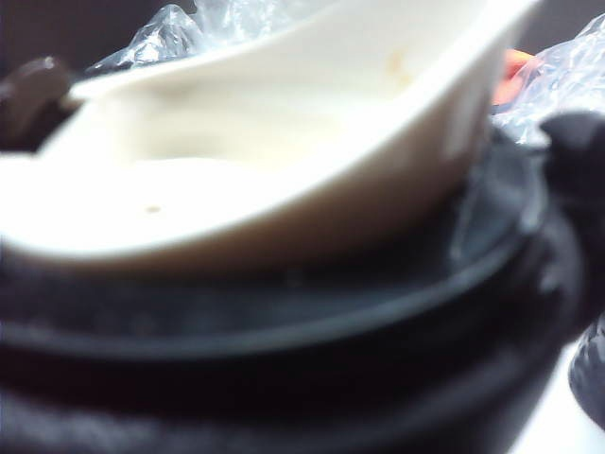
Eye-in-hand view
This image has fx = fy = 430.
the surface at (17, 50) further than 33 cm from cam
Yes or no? yes
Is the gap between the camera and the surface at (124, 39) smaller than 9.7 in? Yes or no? no
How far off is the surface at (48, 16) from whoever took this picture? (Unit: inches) ~16.7 in
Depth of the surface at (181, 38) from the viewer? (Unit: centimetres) ~29.5 cm
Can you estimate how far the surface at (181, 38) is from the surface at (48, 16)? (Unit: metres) ~0.228 m
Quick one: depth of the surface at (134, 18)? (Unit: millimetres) ~462 mm
